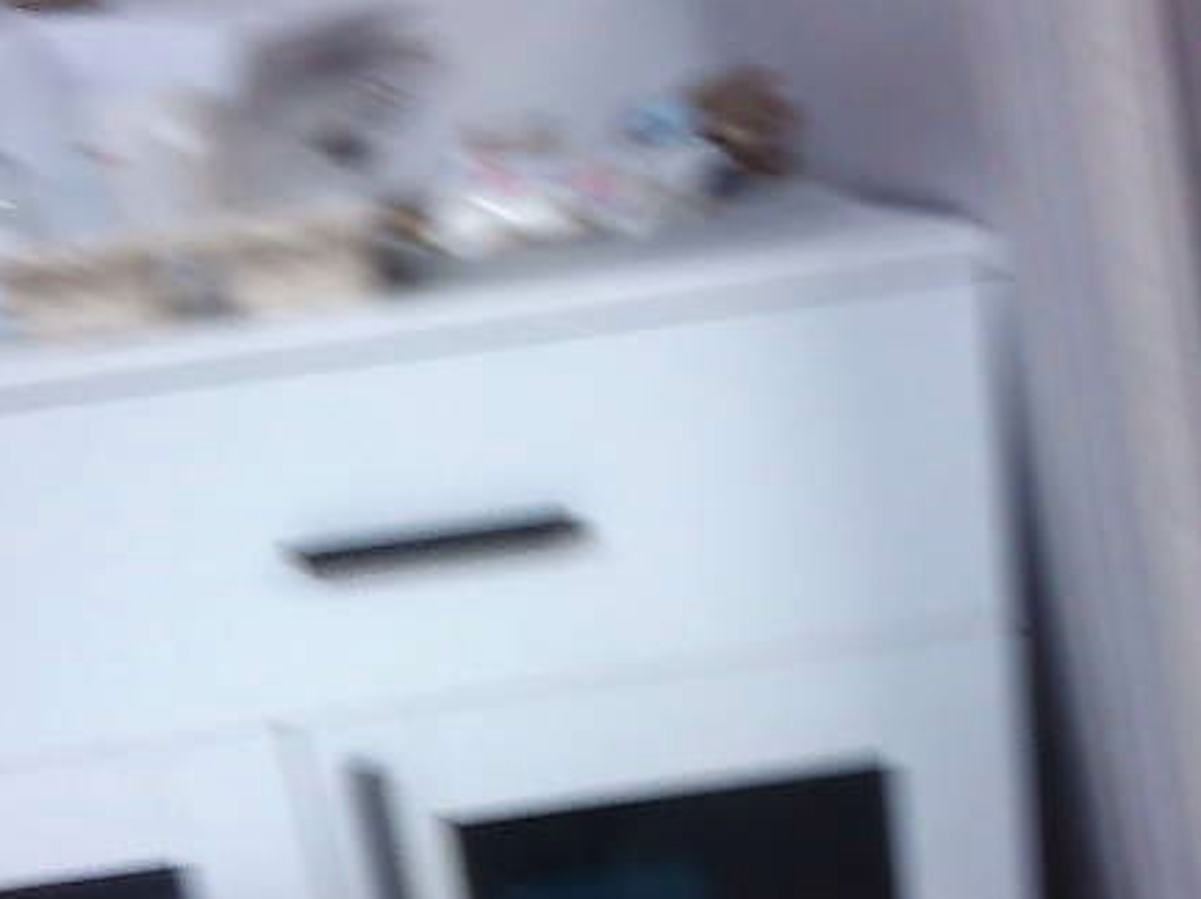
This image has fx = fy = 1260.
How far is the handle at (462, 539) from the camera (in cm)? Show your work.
Physical size ~ 15.1 cm
Opposite edges: (294, 563), (582, 523)
Apparent size = sqrt((582 - 294)**2 + (563 - 523)**2) = 291 px
Distance = focal length * physical size / apparent size = 1260 * 15.1 / 291 = 65.4 cm
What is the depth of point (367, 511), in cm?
65.1
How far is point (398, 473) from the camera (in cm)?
64.6
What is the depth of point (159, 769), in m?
0.687
